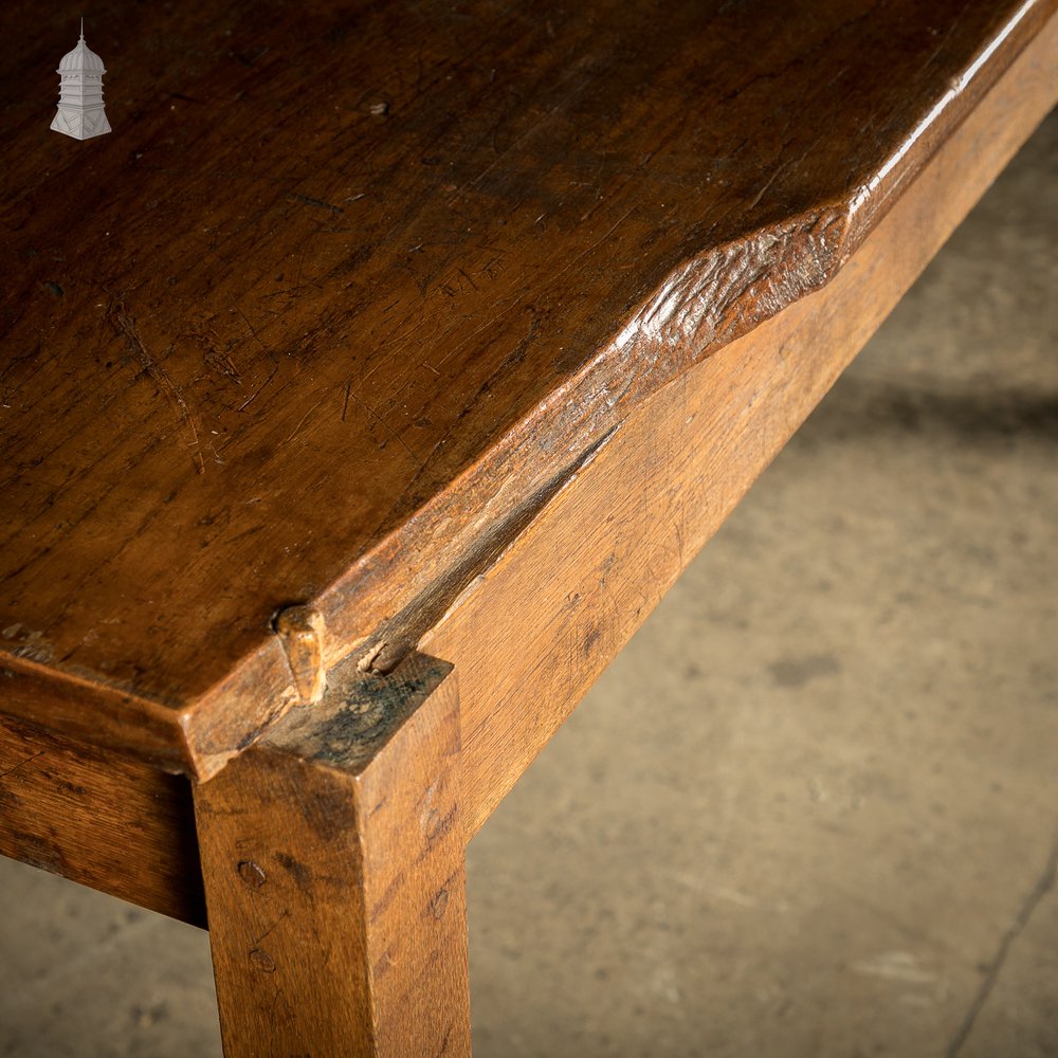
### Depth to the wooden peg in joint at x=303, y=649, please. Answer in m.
0.765 m from the camera.

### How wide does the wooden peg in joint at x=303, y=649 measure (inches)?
My estimate is 0.5 in.

